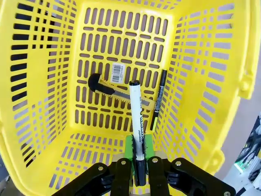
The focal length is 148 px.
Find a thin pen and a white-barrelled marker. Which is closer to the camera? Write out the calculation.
Thin pen: at (158, 100), depth ≈ 29.7 cm
White-barrelled marker: at (136, 118), depth ≈ 13.1 cm
Comparison: 13.1 < 29.7
Closer to the camera: white-barrelled marker
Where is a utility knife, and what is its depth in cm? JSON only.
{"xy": [108, 86], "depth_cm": 27.9}
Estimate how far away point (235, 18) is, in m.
0.108
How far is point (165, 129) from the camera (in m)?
0.262
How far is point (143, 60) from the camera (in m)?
0.278
